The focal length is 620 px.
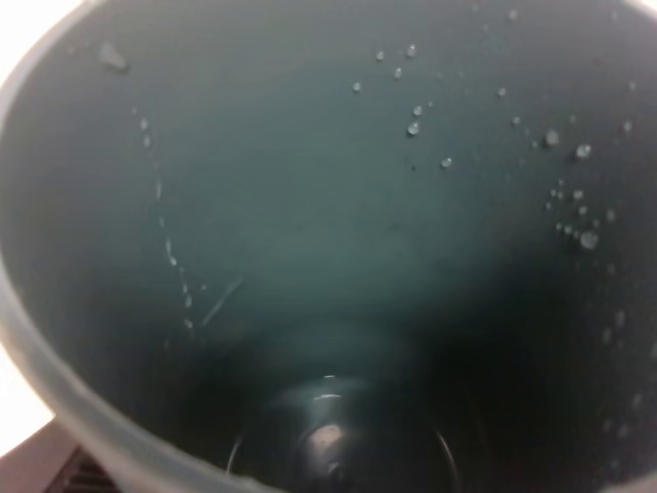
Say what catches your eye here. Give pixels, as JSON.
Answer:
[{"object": "teal cup", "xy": [329, 248]}]

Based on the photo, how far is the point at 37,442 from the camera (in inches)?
3.32
